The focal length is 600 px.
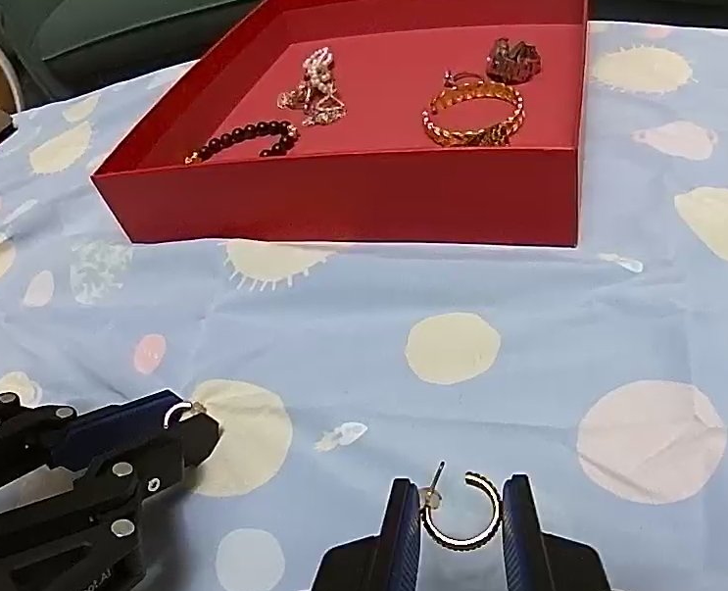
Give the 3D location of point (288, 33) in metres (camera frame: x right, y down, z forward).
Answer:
(-0.066, -0.211, 0.456)

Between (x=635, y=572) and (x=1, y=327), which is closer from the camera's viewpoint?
(x=635, y=572)

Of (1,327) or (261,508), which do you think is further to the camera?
(1,327)

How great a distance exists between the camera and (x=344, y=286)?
253 millimetres

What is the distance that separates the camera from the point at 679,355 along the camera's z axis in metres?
0.19

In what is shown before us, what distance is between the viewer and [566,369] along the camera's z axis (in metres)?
0.20

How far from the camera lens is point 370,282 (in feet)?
0.82

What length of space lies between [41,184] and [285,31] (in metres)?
0.23

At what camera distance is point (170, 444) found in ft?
0.65

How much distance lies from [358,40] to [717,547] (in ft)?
1.35

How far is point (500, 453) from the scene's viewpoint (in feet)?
0.60

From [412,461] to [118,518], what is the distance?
9.5 centimetres

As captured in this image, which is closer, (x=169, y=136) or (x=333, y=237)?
(x=333, y=237)

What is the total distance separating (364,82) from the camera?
38.4 centimetres

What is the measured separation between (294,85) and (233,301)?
0.20 meters

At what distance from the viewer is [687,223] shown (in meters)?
0.23

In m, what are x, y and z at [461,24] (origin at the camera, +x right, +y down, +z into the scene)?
(0.065, -0.202, 0.411)

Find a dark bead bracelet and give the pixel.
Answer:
(248,141)

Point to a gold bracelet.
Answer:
(473, 115)
